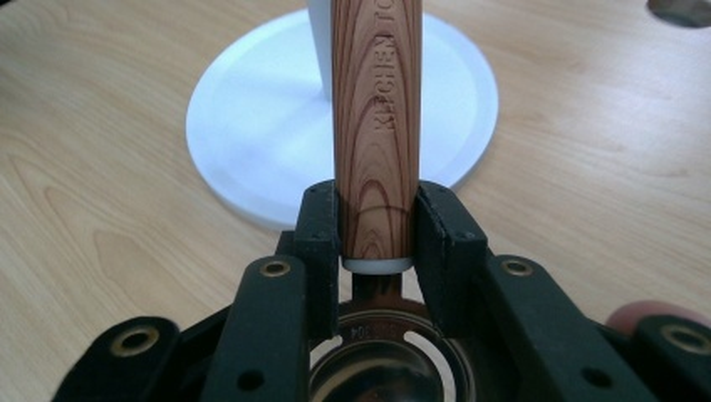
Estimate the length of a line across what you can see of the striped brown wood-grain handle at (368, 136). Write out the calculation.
True size ≈ 2.2 cm
Endpoints: (336, 136), (418, 136)
Apparent size = 418 - 336 = 82 px
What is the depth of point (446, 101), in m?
0.234
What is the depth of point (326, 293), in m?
0.077
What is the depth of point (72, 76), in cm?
30.0
